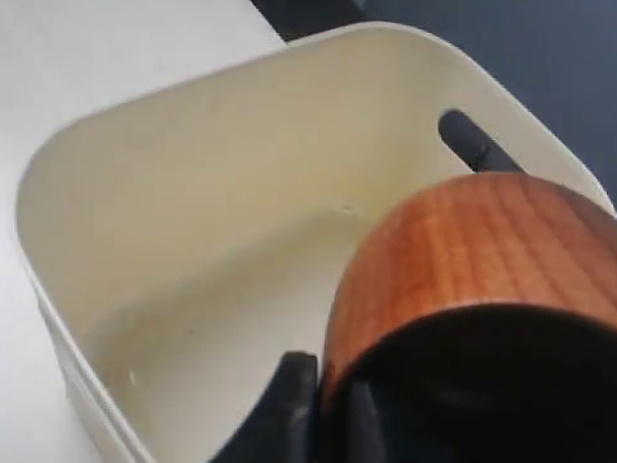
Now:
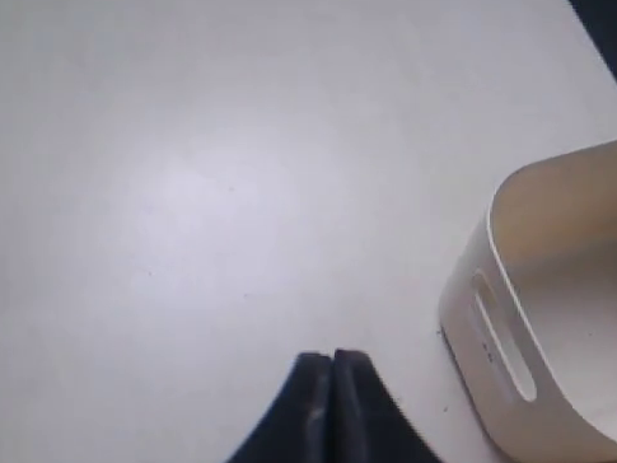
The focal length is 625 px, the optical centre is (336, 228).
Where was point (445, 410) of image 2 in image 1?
out of view
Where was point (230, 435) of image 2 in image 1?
out of view
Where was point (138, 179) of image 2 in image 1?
out of view
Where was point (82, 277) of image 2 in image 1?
out of view
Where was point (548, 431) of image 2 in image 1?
out of view
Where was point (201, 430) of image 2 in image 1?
out of view
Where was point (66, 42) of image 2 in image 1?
out of view
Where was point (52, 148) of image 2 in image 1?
out of view
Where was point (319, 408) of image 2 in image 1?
on the gripper
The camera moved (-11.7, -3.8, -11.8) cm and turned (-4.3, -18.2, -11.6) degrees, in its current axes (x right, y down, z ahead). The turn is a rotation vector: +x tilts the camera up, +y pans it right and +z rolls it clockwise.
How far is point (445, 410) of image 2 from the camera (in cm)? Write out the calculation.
In image 1: out of view, so can't triangulate
Estimated depth ≈ 44.6 cm
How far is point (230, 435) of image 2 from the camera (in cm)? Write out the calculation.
In image 1: out of view, so can't triangulate
Estimated depth ≈ 42.5 cm
